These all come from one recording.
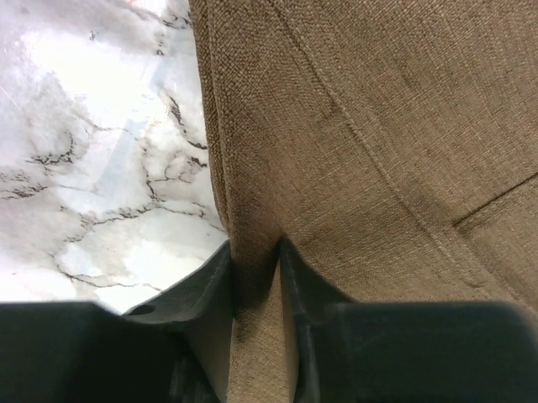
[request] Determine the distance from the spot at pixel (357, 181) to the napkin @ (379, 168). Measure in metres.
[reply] 0.010 m
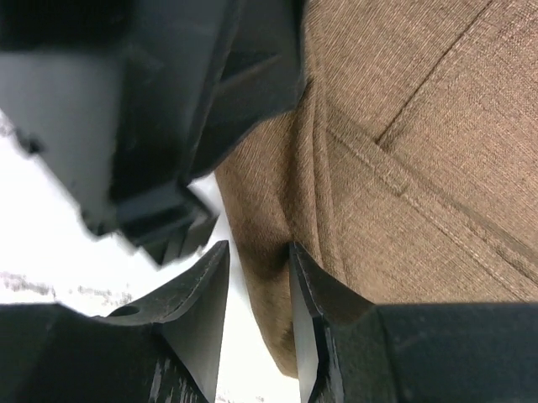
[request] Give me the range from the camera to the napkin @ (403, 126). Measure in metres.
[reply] 0.149 m
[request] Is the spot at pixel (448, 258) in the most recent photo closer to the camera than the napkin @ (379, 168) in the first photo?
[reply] no
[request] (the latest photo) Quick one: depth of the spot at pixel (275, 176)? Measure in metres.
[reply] 0.142 m
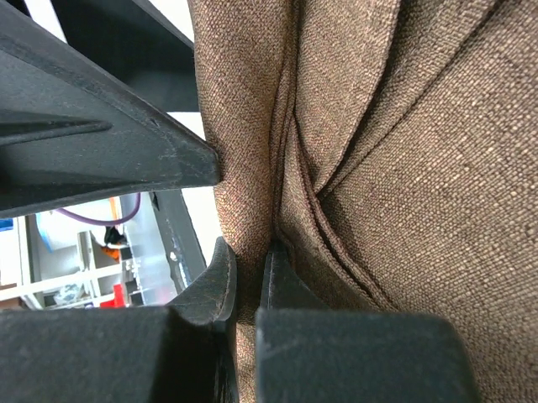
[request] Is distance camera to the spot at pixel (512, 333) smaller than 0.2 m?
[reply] yes
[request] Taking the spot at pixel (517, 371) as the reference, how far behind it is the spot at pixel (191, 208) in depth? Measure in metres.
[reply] 0.215 m
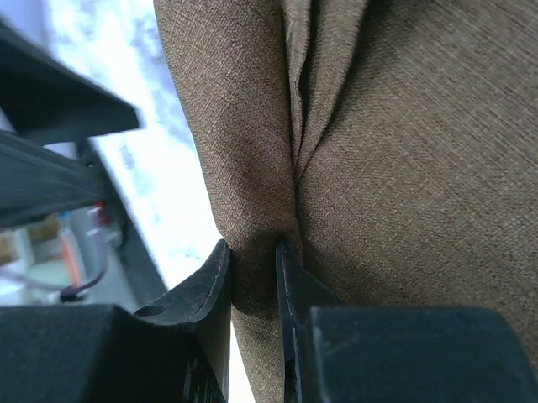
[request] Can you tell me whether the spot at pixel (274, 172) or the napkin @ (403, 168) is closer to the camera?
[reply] the napkin @ (403, 168)
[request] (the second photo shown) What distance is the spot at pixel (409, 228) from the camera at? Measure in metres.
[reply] 0.166 m
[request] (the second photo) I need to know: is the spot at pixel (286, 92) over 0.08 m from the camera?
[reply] yes
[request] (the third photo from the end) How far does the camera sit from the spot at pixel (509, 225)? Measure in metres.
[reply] 0.173 m
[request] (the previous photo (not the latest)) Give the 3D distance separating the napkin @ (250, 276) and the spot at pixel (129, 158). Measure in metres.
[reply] 0.053 m
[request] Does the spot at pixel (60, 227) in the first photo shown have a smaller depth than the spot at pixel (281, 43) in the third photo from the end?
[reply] no
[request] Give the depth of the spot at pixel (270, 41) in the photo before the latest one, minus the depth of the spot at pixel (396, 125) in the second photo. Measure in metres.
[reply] -0.043 m
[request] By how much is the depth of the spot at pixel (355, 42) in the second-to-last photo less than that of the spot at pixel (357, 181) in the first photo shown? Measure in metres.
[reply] 0.046 m
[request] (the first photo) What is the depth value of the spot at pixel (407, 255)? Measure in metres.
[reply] 0.156 m
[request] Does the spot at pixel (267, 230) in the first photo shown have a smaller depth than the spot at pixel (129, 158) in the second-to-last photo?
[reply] no
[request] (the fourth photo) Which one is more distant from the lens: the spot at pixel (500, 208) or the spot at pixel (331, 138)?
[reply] the spot at pixel (331, 138)
